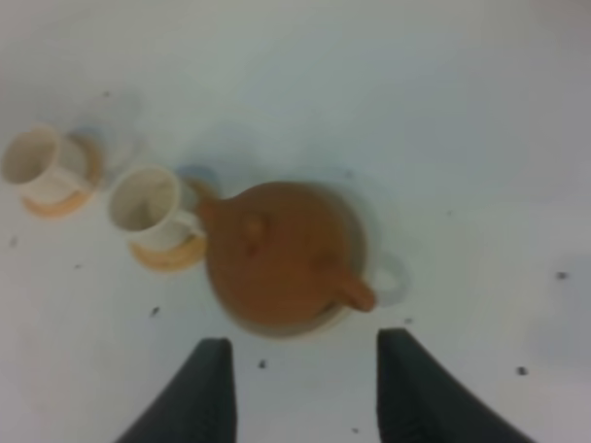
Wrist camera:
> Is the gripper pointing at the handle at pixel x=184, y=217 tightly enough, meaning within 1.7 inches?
No.
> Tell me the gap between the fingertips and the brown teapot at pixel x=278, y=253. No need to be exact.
Roughly 8 inches.
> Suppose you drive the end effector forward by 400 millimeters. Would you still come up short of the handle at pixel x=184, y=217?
No.
